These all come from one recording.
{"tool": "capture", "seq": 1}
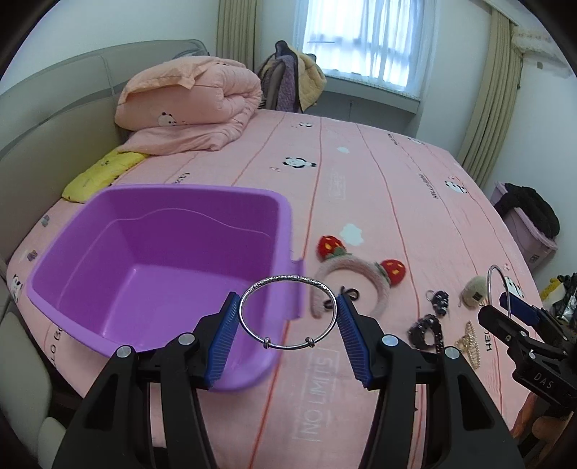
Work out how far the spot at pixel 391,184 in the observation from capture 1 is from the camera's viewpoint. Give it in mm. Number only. 745
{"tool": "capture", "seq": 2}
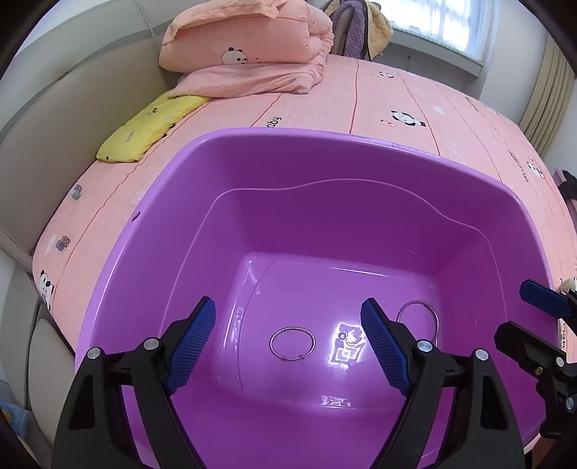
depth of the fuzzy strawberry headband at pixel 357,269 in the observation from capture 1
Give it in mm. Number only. 438
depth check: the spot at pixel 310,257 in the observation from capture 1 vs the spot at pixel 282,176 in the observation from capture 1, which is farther spot at pixel 282,176 in the observation from capture 1
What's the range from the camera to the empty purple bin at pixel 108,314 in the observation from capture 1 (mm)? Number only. 305
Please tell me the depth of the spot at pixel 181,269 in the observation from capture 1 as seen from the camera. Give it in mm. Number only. 405
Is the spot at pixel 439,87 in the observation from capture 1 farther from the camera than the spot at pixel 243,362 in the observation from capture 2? yes
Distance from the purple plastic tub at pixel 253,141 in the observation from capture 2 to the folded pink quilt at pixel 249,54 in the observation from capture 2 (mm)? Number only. 666
